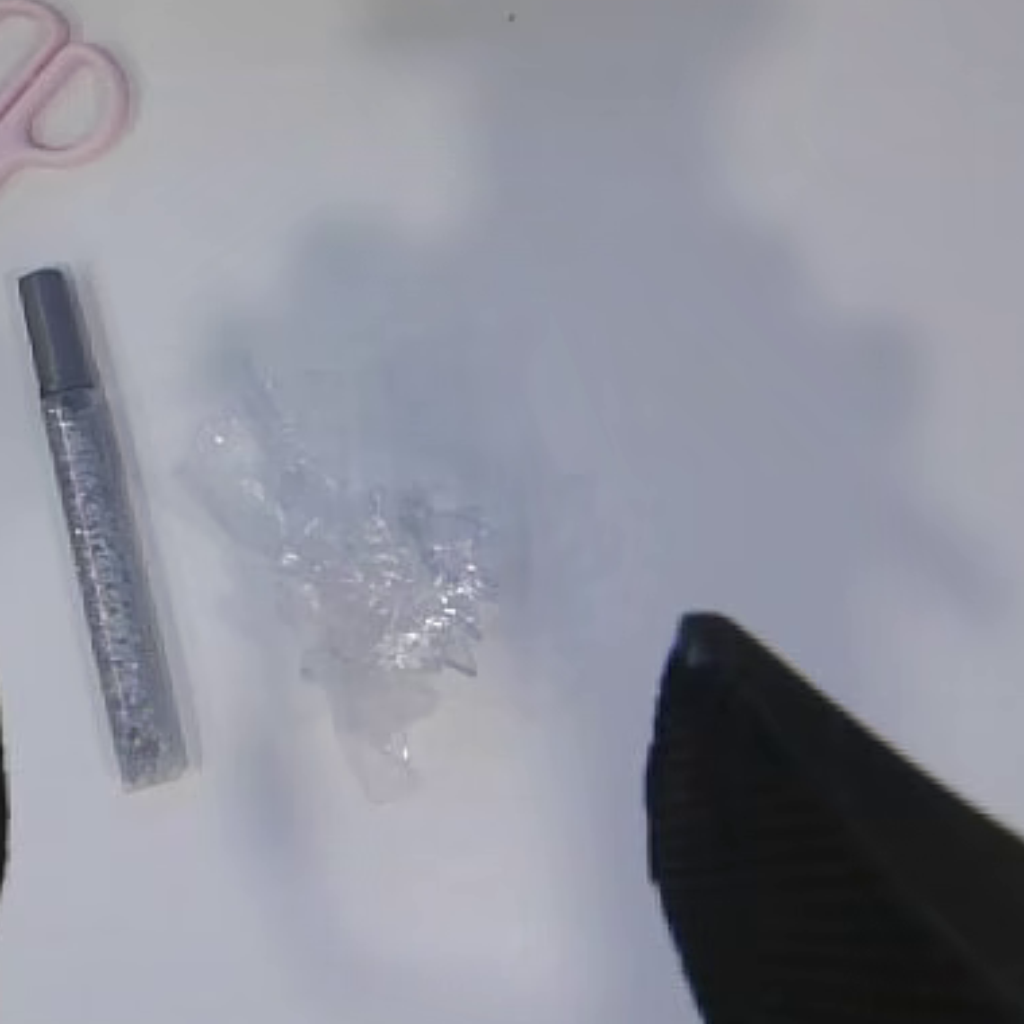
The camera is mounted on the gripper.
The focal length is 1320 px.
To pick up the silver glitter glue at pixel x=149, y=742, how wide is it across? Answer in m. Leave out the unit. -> 0.016
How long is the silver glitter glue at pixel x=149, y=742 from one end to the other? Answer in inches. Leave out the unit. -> 5.1
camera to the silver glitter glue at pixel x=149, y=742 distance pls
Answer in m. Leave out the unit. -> 0.315
